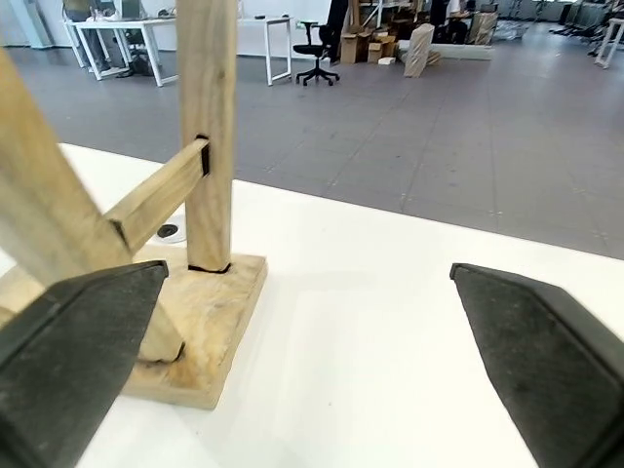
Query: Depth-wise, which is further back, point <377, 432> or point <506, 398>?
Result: Point <377, 432>
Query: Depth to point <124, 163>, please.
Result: 49.5 centimeters
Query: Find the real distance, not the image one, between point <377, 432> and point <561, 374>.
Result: 16.4 centimeters
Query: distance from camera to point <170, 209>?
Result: 17.4 centimeters
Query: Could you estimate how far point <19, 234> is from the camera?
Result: 10.4 centimeters
